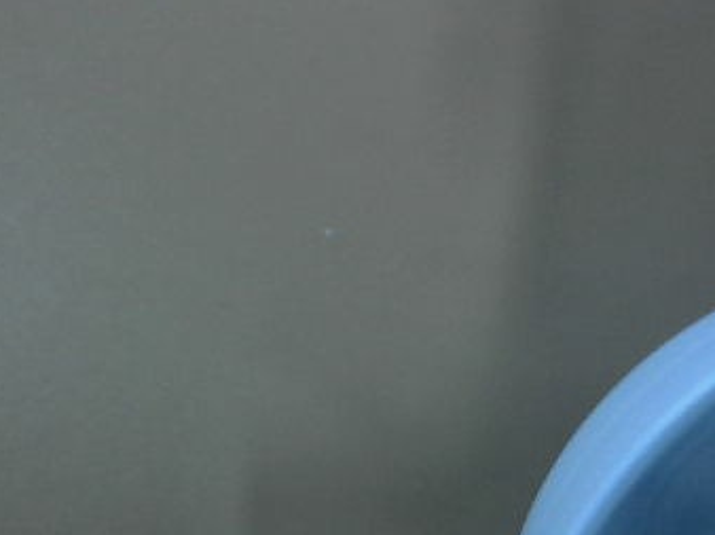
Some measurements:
Question: How far does the camera sit from pixel x=703, y=430, in mm? Return JSON.
Answer: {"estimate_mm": 183}

Question: What's the spatial distance between pixel x=652, y=98 and pixel x=703, y=430, in mm? Return JSON.
Answer: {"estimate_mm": 65}

Question: what's the real distance pixel x=77, y=525 to pixel x=174, y=489
Give it in mm. Return JSON.
Answer: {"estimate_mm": 19}

